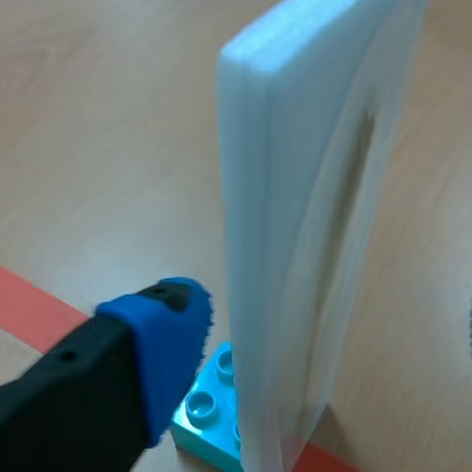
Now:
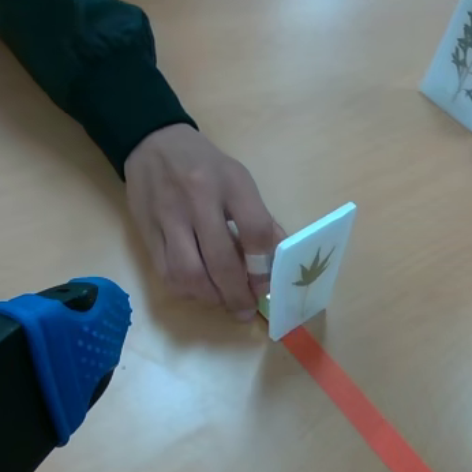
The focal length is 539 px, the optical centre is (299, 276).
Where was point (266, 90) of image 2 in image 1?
[45, 18]
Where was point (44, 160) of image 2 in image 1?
out of view
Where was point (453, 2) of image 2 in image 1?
out of view
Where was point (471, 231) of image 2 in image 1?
[447, 120]
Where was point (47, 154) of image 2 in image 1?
out of view
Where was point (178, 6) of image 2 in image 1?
out of view
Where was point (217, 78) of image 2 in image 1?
out of view
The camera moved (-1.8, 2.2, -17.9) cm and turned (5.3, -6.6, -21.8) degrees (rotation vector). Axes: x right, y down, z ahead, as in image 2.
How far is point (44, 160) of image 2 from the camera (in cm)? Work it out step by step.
Same point in image 1: out of view, so can't triangulate
Estimated depth ≈ 39.0 cm
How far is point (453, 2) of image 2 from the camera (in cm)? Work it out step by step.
Same point in image 1: out of view, so can't triangulate
Estimated depth ≈ 71.1 cm
